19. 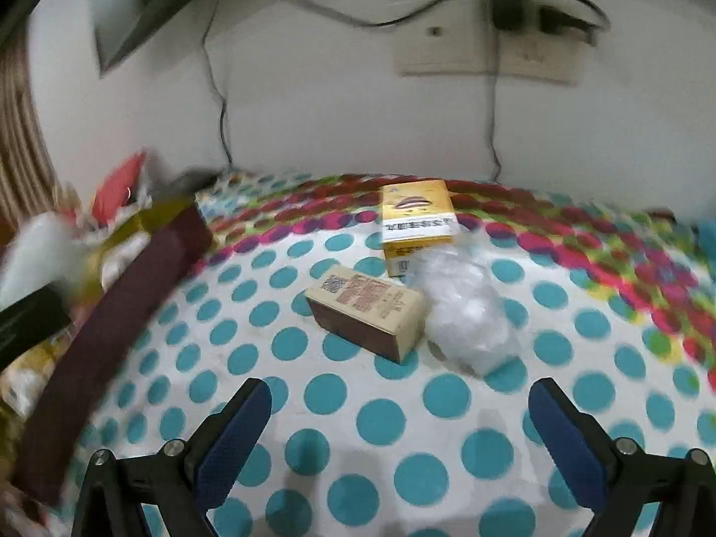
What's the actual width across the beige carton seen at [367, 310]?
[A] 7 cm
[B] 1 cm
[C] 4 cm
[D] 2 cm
C
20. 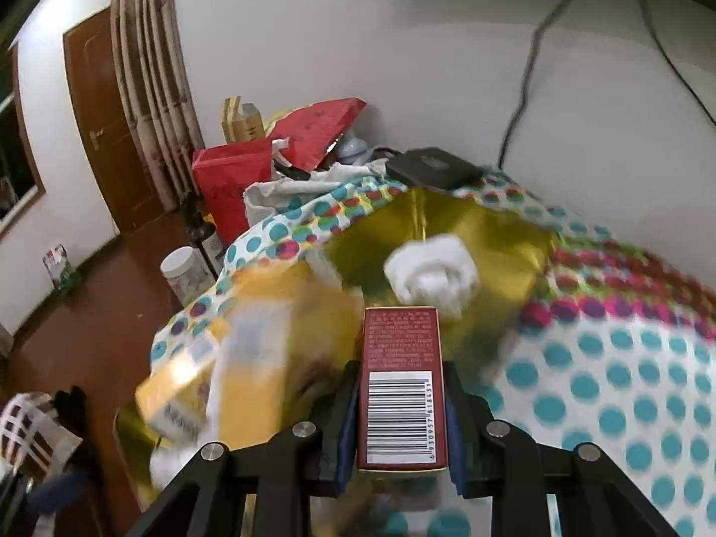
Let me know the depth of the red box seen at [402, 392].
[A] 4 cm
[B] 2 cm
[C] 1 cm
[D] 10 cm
D
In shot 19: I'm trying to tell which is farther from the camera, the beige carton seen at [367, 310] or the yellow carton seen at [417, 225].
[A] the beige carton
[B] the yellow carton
B
